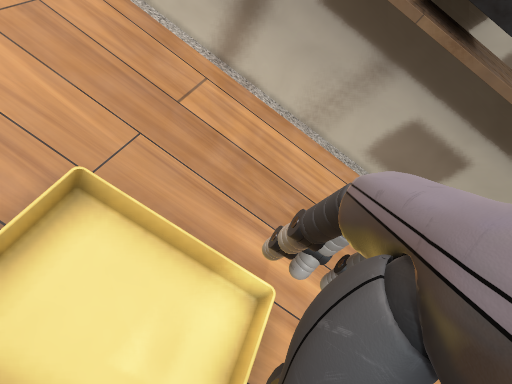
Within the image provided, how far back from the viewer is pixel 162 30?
62.4cm

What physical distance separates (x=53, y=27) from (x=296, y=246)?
535 millimetres

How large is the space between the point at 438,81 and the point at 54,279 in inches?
78.67

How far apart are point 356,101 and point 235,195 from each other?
1.752m

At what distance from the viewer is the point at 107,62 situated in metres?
0.514

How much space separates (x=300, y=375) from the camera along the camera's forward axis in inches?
3.15

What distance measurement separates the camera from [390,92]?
192.4 cm

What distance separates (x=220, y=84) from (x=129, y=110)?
19.7cm

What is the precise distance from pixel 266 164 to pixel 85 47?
1.083 feet

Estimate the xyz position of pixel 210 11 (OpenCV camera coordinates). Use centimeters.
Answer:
(-27.3, -108.2, 201.5)

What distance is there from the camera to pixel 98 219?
14.76 inches

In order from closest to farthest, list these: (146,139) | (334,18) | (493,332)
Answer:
(493,332)
(146,139)
(334,18)

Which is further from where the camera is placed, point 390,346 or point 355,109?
point 355,109

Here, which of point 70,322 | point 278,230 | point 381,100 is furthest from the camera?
point 381,100

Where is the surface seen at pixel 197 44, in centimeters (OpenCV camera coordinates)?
(-37.5, -94.6, 215.6)

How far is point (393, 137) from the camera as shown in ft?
6.845

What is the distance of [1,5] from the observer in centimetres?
47.5

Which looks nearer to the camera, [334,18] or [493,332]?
[493,332]

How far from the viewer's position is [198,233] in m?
0.431

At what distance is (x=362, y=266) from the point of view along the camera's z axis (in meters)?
0.079

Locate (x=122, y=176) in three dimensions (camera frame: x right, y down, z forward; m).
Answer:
(-0.168, -0.019, 0.422)

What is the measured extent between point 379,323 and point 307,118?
7.343ft

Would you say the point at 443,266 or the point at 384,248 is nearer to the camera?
the point at 443,266
